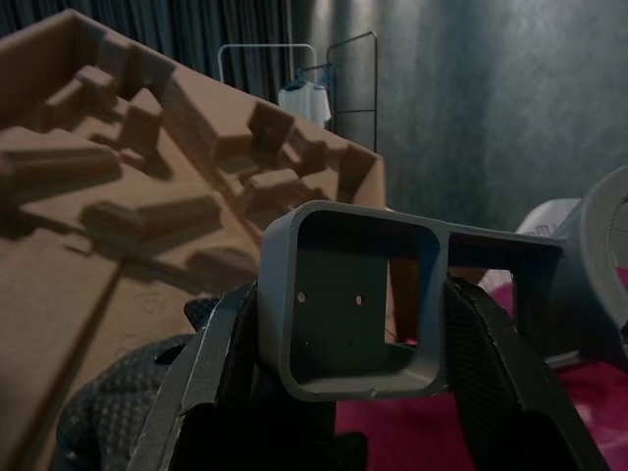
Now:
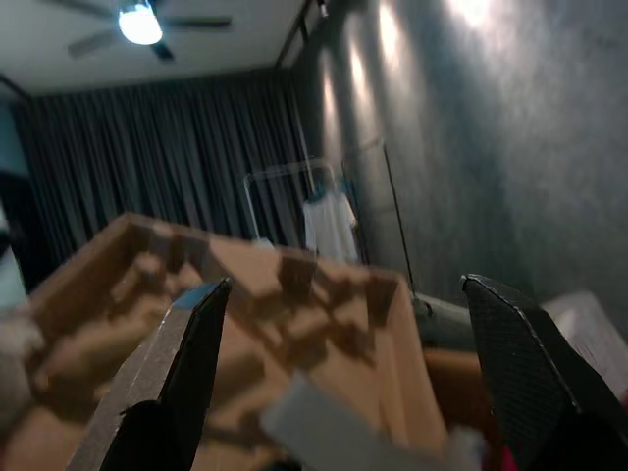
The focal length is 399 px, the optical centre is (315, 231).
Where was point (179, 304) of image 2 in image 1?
on the gripper
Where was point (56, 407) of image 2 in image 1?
out of view
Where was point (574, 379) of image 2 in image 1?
on the gripper
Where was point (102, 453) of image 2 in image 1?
on the gripper
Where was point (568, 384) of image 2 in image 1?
on the gripper
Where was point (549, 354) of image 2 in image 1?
on the gripper
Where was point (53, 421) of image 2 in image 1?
out of view
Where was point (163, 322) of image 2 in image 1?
on the gripper
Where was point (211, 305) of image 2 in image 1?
on the gripper
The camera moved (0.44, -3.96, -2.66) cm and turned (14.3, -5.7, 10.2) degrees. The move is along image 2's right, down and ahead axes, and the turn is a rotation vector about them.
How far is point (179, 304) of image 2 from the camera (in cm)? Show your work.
In image 1: it moves with the camera, so can't triangulate
Depth ~ 8.7 cm
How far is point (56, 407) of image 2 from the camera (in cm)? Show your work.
In image 1: out of view, so can't triangulate
Depth ~ 26.0 cm
